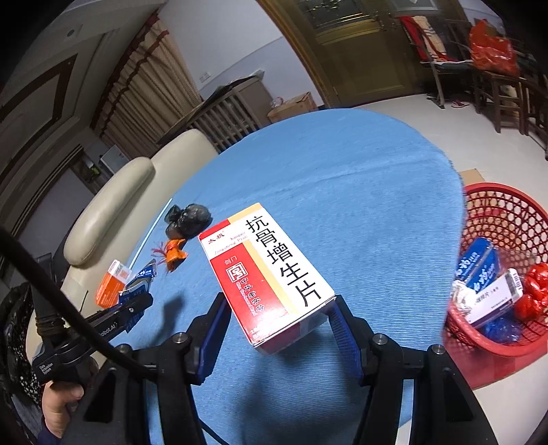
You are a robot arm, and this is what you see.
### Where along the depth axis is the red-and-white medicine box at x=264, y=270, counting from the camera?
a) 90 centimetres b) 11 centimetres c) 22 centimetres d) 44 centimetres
b

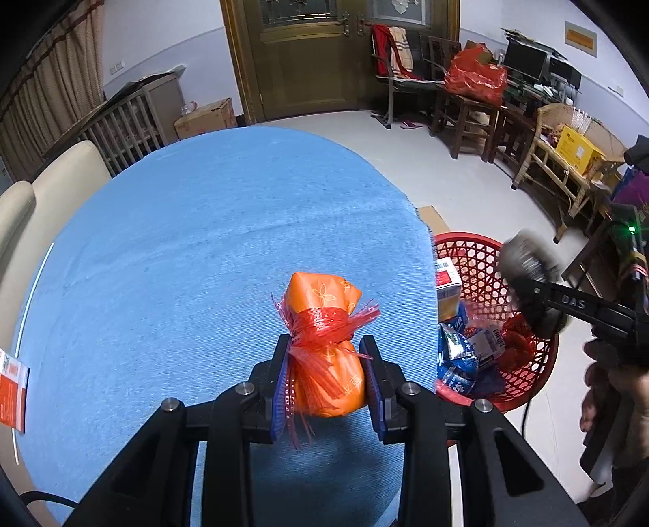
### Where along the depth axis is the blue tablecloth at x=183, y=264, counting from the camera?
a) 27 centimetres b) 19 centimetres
a

